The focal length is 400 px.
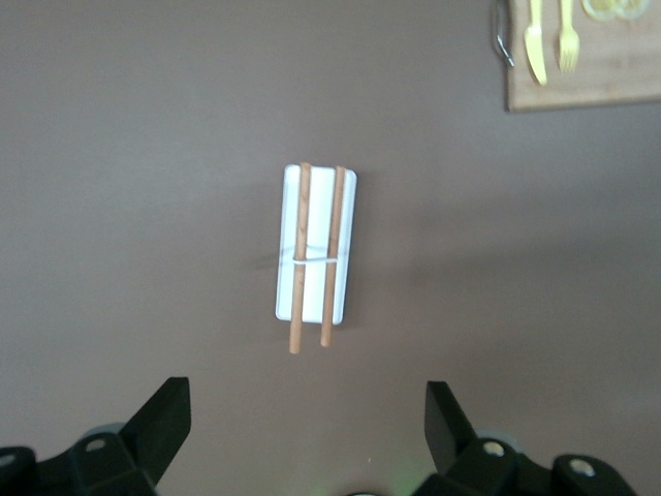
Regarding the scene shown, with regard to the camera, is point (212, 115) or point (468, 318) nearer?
point (212, 115)

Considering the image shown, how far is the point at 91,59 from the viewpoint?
57.3cm

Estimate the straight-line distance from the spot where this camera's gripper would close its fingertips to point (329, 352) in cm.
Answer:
49.7

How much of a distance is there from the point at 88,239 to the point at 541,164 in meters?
0.71

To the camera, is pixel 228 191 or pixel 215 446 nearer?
pixel 228 191

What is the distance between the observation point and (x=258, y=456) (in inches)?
26.72

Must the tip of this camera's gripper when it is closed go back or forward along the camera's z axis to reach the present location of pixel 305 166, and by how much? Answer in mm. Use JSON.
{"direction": "forward", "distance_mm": 310}

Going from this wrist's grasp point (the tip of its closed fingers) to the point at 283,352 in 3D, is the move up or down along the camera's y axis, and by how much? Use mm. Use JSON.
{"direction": "down", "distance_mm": 101}

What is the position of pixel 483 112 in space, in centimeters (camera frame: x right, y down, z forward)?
(22.4, -20.9, 59.4)

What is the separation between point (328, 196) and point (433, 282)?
220mm

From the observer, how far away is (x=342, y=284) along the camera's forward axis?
62.9 cm

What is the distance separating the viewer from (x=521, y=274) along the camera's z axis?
0.63 meters

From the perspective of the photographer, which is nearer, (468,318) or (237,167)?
(237,167)

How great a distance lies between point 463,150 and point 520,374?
0.38 m

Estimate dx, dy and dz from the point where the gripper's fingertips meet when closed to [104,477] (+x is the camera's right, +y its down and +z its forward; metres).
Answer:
(-0.045, -0.008, -0.068)

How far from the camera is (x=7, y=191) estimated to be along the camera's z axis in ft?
1.97

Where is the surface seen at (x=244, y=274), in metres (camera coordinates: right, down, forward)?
(-0.140, 0.034, 0.627)

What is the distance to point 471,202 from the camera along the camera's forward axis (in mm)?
615

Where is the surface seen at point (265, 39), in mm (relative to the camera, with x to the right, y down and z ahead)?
(-98, -306, 573)

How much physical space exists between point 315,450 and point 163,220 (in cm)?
45.3

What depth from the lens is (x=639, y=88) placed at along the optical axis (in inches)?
23.03

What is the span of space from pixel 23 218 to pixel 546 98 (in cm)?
80.6

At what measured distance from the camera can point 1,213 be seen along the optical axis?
23.80 inches

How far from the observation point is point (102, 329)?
63.7 cm

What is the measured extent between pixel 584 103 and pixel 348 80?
351 mm
